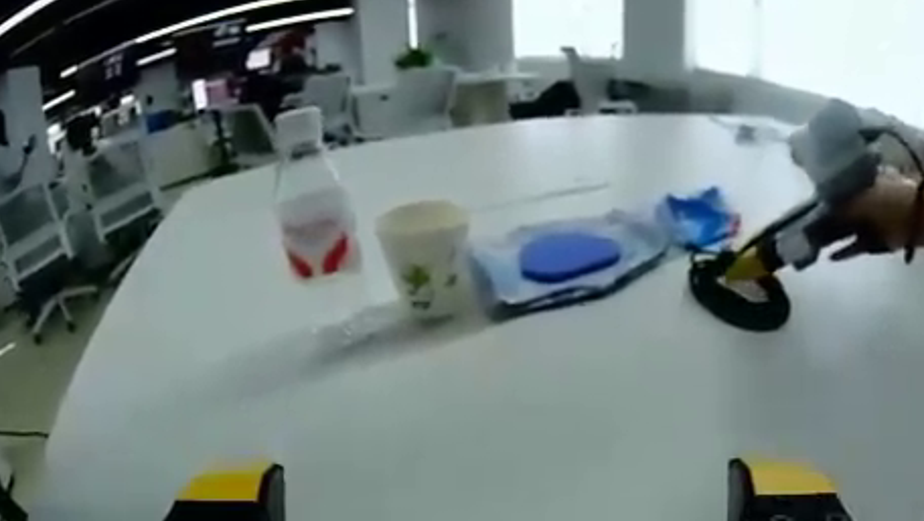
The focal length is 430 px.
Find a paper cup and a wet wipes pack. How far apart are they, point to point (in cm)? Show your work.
Paper cup: at (426, 256), depth ≈ 31.0 cm
Wet wipes pack: at (572, 258), depth ≈ 40.5 cm
Gap across the image ≈ 12.4 cm
Depth gap = 40.5 − 31.0 = 9.5 cm
Straight-line distance = √(gap across the image² + depth gap²) = √(12.4² + 9.5²) = 15.6 cm
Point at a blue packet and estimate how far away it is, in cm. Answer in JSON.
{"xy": [698, 215], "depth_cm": 48.8}
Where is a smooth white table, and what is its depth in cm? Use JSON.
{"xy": [493, 394], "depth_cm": 27.3}
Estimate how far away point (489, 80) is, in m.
2.96
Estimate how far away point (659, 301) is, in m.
0.36
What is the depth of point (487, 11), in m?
4.28
